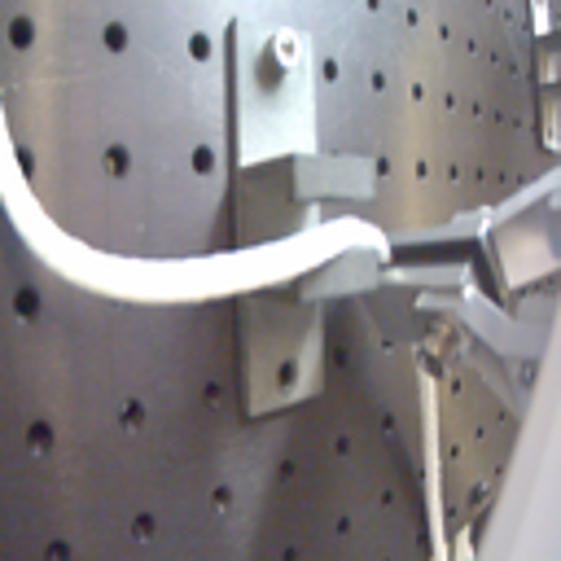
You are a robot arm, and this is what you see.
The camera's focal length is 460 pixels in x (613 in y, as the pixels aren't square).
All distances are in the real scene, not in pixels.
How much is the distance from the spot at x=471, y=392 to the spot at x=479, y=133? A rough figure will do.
97 mm
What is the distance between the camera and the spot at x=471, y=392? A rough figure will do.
213 mm
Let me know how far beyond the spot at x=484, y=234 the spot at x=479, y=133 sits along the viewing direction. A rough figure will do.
104 mm
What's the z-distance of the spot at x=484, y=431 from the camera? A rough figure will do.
225 mm
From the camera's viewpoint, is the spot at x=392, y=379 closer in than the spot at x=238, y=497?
no
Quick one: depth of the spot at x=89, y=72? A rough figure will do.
104 mm
